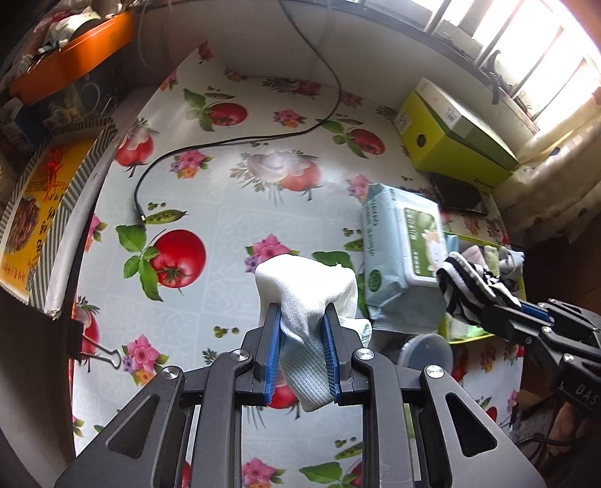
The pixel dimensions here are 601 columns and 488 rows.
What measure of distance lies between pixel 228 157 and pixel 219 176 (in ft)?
0.12

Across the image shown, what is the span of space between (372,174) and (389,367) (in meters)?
0.32

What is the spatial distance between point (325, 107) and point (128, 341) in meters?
0.48

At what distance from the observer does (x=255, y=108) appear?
0.34 meters

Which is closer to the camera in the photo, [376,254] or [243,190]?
[376,254]

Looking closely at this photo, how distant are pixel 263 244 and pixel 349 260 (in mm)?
103

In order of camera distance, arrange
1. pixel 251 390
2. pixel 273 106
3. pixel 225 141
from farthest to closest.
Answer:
pixel 273 106 → pixel 225 141 → pixel 251 390

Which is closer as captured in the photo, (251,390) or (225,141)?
(251,390)

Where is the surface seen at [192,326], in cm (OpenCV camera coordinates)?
(-10.8, 7.5, 20.8)

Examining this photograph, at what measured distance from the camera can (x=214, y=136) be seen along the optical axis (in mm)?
299

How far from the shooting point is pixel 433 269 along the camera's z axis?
0.21 metres

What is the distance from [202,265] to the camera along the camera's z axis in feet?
0.76

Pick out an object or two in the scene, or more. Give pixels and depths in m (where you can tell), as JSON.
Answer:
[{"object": "white sock", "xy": [306, 289], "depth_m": 0.111}, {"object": "black cable", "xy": [232, 141]}]

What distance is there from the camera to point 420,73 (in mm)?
318

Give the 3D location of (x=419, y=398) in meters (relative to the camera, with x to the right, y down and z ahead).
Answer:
(0.043, 0.052, 0.061)

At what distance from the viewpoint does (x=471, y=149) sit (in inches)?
11.67

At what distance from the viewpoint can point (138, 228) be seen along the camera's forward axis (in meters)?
0.23

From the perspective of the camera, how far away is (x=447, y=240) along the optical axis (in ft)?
0.87
